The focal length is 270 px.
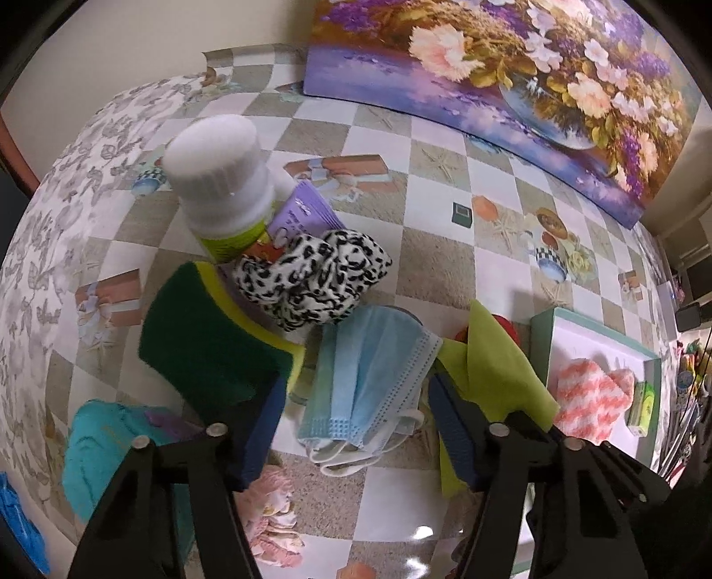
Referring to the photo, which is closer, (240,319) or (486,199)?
(240,319)

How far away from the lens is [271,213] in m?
0.147

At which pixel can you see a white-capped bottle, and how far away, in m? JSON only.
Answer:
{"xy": [223, 178], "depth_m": 0.100}

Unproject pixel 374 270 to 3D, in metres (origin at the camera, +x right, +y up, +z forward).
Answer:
(0.011, 0.019, 0.148)

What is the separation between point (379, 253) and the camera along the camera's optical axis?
0.147 meters

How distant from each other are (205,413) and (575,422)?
0.828ft

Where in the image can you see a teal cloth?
(103, 441)

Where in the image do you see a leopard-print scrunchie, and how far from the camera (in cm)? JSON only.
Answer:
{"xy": [312, 276], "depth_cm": 12.3}

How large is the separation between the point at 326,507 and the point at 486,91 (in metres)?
0.429

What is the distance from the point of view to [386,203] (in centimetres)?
21.9

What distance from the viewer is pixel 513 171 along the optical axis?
262mm

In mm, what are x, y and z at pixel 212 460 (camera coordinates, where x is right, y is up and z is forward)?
(-40, -44, 61)

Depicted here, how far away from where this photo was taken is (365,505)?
0.487 ft

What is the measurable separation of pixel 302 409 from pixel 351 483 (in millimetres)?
61

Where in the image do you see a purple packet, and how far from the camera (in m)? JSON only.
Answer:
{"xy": [303, 214], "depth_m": 0.160}

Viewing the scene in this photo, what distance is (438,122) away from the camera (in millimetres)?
269

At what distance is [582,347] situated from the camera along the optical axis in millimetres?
201

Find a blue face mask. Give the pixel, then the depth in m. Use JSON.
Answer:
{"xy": [370, 379], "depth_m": 0.151}

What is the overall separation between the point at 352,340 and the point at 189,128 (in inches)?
5.94

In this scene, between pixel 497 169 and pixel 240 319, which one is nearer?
pixel 240 319

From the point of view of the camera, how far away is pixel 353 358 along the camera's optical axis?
0.152 metres

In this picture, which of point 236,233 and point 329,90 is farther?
point 329,90
